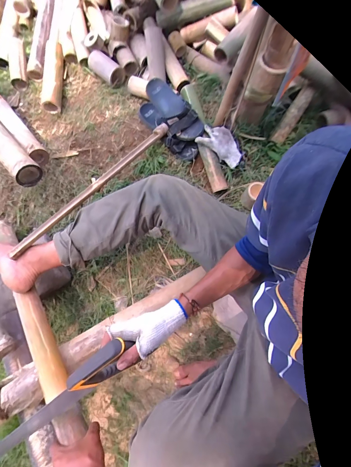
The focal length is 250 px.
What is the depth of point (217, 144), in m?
0.871
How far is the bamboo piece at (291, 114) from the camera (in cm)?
95.3
